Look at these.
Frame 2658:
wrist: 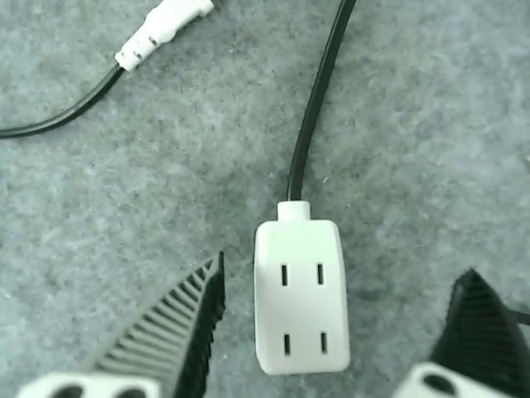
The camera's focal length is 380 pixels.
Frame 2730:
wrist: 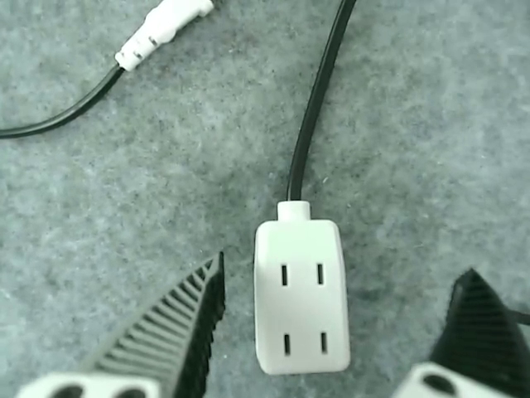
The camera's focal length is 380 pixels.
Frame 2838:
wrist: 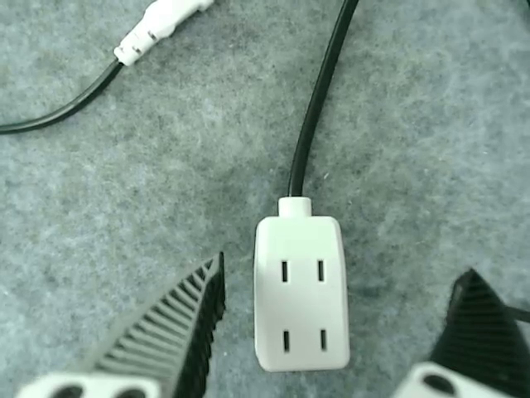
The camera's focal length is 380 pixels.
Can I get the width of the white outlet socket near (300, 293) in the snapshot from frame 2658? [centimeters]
about 2.7 cm
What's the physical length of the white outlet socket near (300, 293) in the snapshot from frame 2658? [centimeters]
about 4.9 cm
